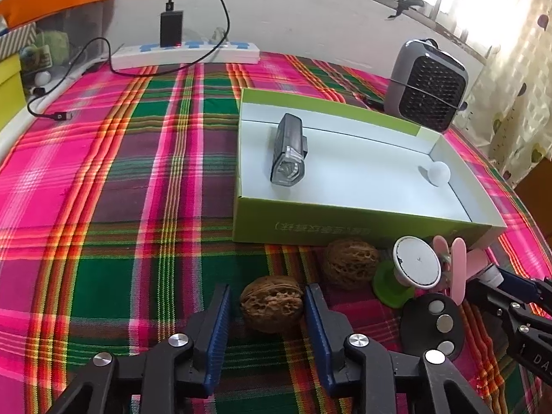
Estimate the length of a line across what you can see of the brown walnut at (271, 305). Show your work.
True size ~ 2.8 cm
Edges: (271, 275), (271, 334)
Apparent size = 334 - 275 = 59 px
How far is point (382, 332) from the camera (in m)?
0.13
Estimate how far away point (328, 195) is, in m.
0.19
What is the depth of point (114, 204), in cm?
15.1
